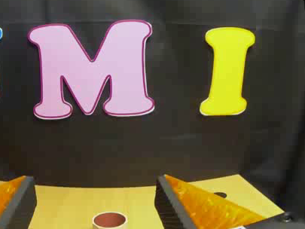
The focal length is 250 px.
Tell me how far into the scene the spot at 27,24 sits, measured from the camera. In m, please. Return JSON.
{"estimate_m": 0.565}
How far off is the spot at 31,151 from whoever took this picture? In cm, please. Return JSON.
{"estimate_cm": 71.3}
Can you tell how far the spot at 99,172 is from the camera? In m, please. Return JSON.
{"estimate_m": 0.777}
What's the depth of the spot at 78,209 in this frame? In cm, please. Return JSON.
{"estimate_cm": 66.5}
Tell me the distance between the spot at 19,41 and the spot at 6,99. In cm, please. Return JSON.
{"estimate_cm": 20.4}
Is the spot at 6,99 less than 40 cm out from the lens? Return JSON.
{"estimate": false}
